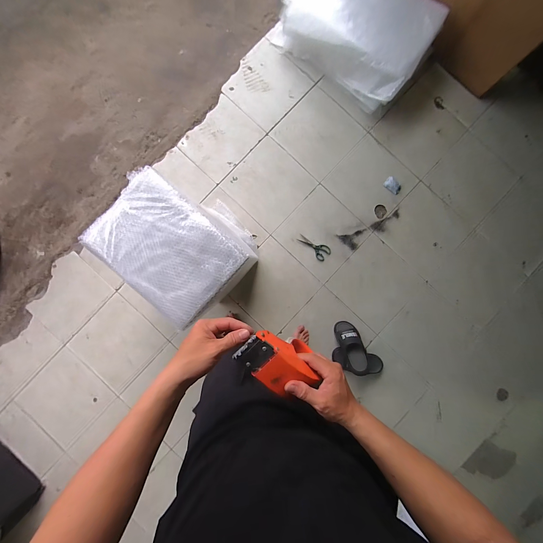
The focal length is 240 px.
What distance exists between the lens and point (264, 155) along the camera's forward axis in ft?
4.392

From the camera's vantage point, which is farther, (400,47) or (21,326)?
(21,326)

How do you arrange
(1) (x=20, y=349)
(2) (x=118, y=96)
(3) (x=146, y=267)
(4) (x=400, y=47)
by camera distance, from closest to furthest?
1. (3) (x=146, y=267)
2. (4) (x=400, y=47)
3. (1) (x=20, y=349)
4. (2) (x=118, y=96)

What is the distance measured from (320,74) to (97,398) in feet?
6.991

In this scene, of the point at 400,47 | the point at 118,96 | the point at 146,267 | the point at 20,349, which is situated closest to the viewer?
the point at 146,267

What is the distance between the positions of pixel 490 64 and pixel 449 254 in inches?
37.83

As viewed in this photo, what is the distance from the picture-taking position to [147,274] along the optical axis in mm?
728

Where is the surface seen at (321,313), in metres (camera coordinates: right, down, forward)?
(0.276, 0.232, 1.318)

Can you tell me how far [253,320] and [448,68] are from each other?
180.3cm

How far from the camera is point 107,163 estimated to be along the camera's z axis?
1.415m

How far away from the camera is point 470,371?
1288mm

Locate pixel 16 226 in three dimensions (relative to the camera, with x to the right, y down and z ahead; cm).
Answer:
(-147.4, -25.8, 138.3)

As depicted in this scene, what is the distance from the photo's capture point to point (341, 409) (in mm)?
371

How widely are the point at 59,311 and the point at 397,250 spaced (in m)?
1.883

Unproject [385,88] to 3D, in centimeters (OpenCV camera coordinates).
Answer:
(56.3, -90.2, 117.7)

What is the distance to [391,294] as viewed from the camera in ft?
4.185

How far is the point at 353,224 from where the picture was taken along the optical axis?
1318 millimetres

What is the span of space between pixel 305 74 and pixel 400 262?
1.182 m

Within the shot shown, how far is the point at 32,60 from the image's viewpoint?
1438 mm

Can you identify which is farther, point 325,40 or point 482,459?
point 482,459

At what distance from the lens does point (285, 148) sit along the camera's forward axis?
52.33 inches

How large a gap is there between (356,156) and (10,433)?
242.1 cm
